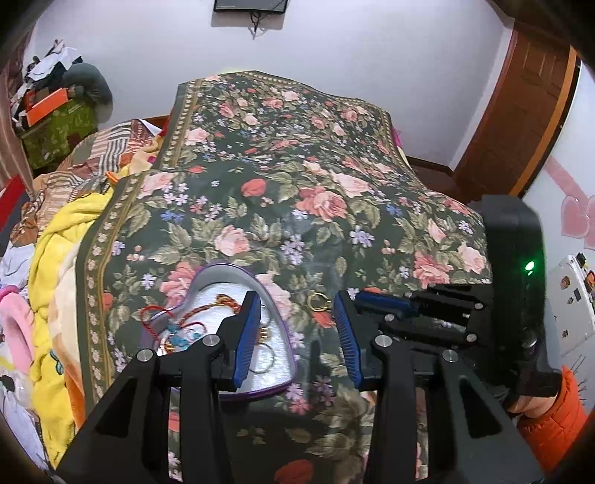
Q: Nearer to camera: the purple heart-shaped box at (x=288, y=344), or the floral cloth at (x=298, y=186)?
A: purple heart-shaped box
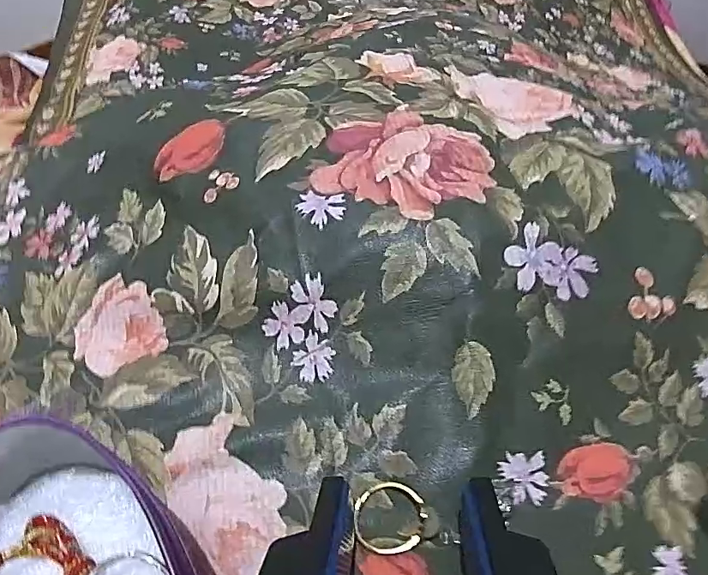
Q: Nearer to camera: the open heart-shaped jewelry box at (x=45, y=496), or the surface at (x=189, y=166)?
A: open heart-shaped jewelry box at (x=45, y=496)
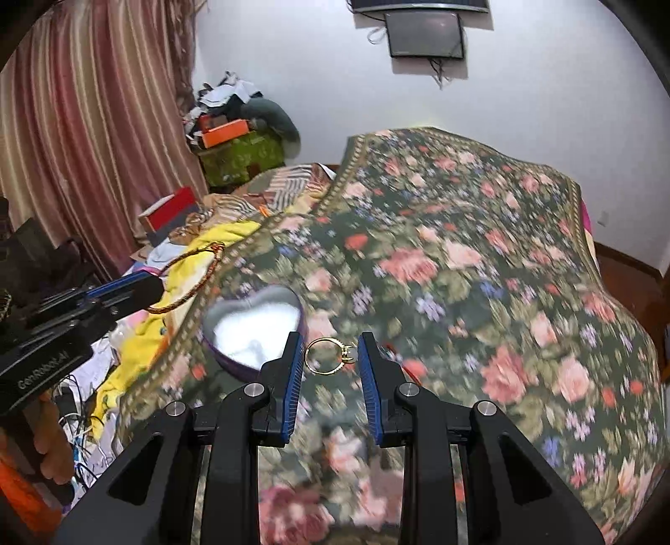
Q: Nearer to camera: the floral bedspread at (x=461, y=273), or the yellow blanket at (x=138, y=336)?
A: floral bedspread
